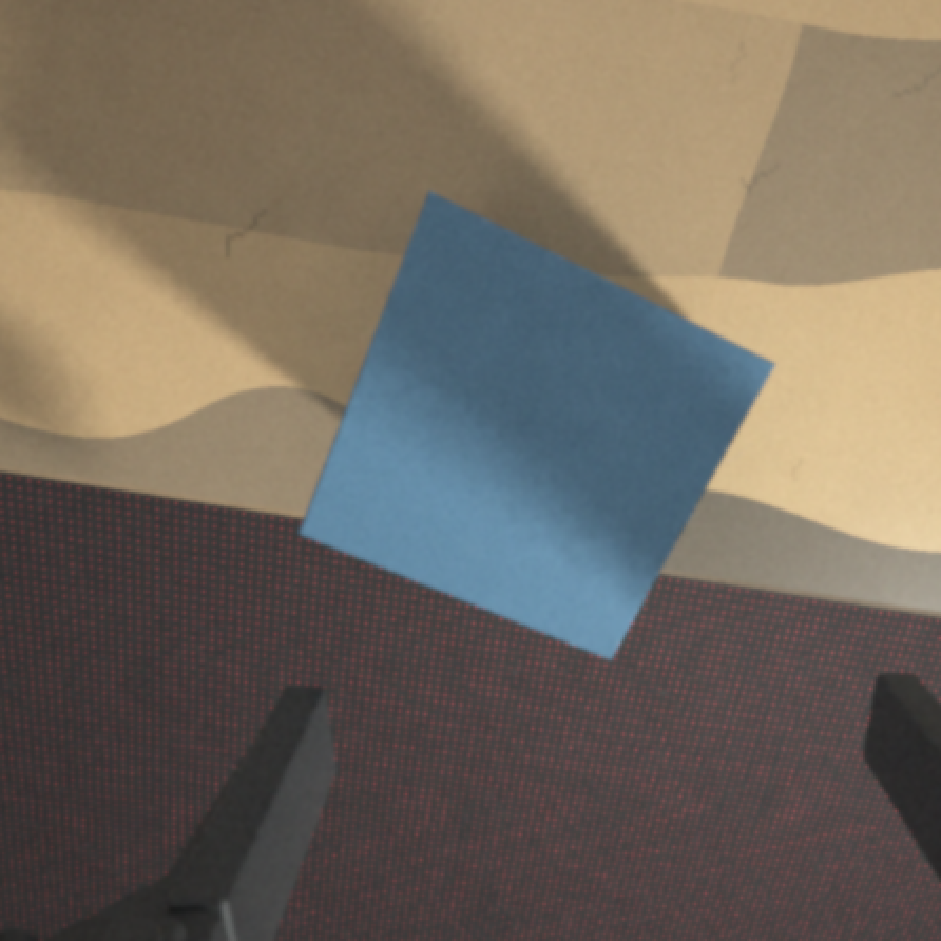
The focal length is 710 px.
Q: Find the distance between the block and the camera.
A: Roughly 0.089 m
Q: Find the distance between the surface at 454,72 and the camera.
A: Roughly 0.116 m
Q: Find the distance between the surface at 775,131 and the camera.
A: Roughly 0.120 m
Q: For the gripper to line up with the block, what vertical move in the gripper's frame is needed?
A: Up by 0.049 m
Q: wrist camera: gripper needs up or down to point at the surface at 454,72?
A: Up
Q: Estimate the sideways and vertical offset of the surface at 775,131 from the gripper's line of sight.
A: Right by 0.031 m, up by 0.088 m
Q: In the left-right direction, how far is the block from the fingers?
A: Left by 0.011 m
